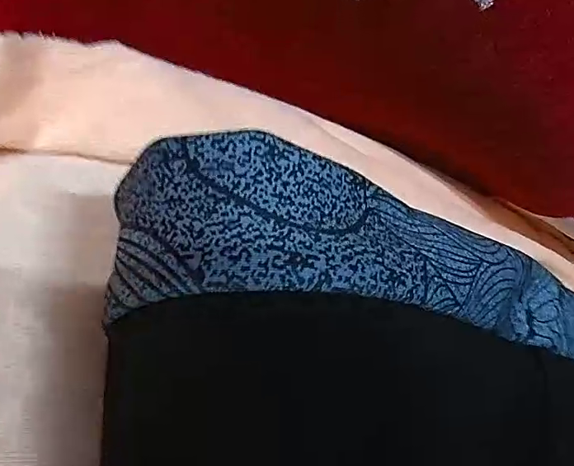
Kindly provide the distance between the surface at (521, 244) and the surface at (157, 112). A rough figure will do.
25 centimetres
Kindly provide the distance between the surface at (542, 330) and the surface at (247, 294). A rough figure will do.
14 centimetres
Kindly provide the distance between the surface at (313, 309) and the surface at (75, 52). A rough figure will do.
12 centimetres
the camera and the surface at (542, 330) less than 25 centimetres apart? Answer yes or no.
yes
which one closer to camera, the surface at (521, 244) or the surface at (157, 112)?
the surface at (157, 112)
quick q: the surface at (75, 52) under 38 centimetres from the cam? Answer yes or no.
yes
